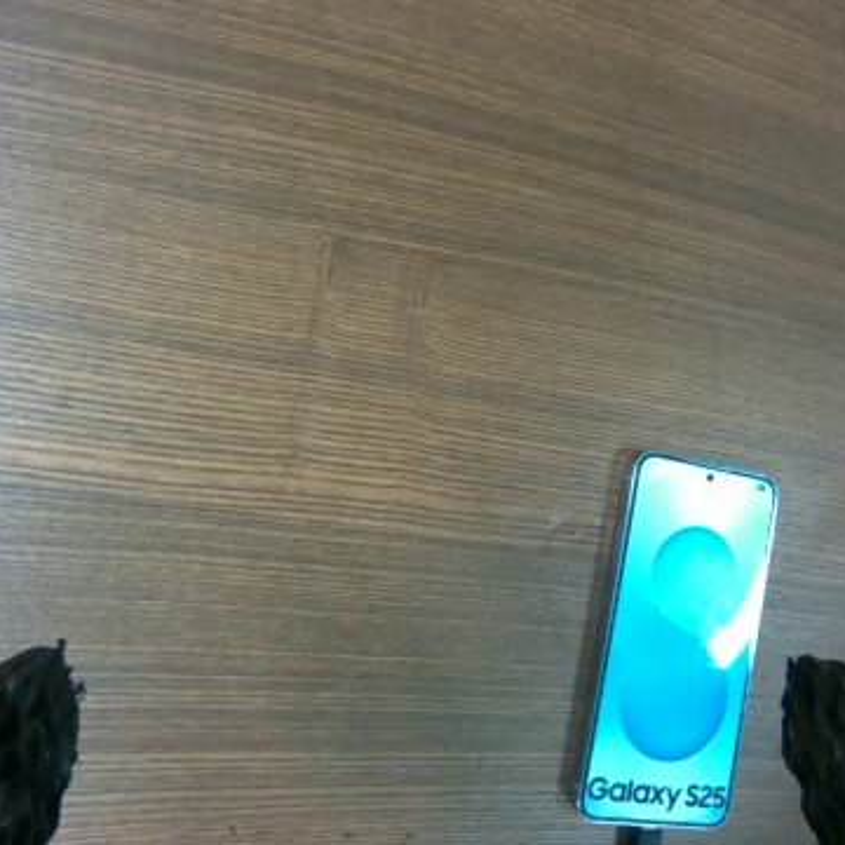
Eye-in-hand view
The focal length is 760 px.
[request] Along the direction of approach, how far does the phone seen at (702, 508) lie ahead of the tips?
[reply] about 19.4 cm
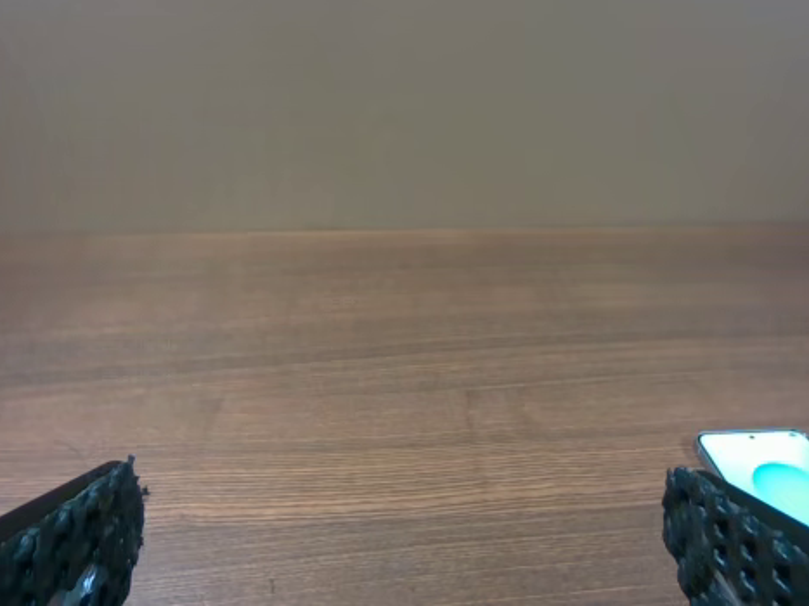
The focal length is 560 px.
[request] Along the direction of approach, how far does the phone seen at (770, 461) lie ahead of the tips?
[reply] about 17.7 cm
